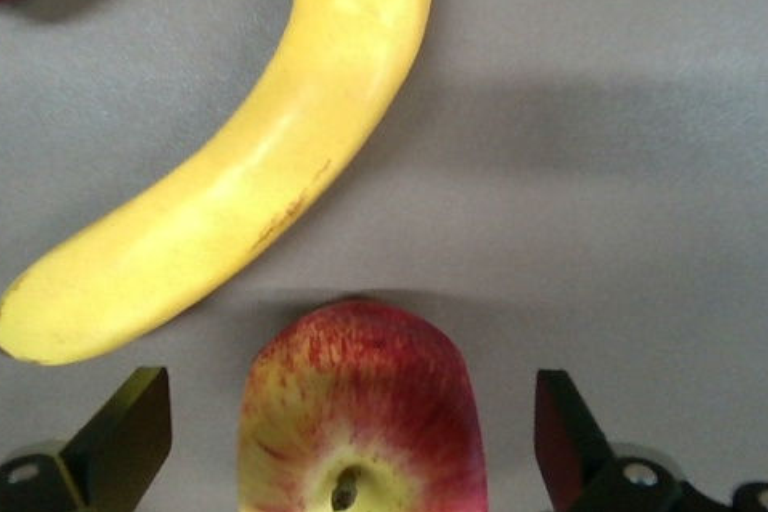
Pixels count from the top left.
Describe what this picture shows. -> A yellow banana and a red and yellow apple lie on a plain grey surface, with the dark fingers of a gripper on either side of the apple.
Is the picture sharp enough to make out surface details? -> Yes, it is fairly clear, though a little soft and grainy.
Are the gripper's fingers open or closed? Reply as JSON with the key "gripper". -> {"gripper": "open"}
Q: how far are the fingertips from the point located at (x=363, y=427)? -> About 0.7 inches from the point located at (x=363, y=427).
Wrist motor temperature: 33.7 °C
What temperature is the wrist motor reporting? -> The wrist motor is reporting 33.7 °C.
